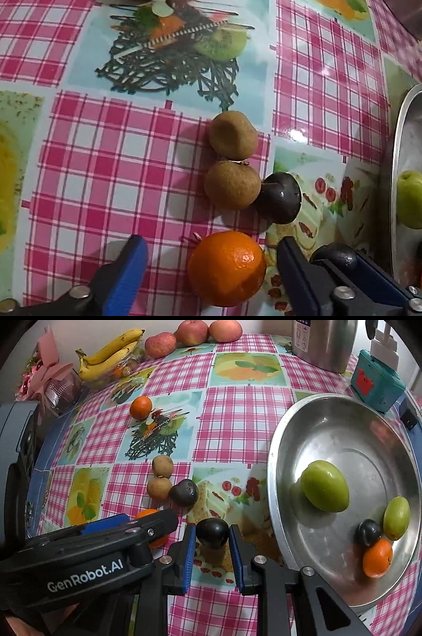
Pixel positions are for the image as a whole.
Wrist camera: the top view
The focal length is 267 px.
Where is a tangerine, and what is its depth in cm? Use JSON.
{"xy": [227, 268], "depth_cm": 10.5}
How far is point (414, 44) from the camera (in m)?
0.25
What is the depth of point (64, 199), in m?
0.12
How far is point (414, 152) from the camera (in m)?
0.21
